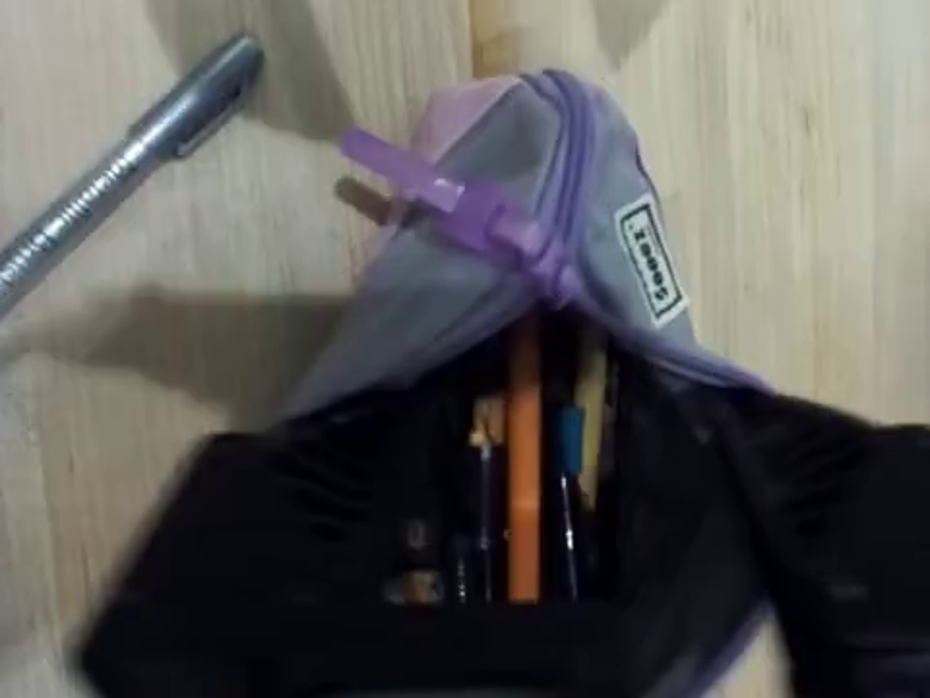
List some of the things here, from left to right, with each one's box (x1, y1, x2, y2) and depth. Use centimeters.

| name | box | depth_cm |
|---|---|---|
| orange pencil | [506, 314, 542, 603] | 22.2 |
| blue pen | [556, 405, 583, 599] | 23.1 |

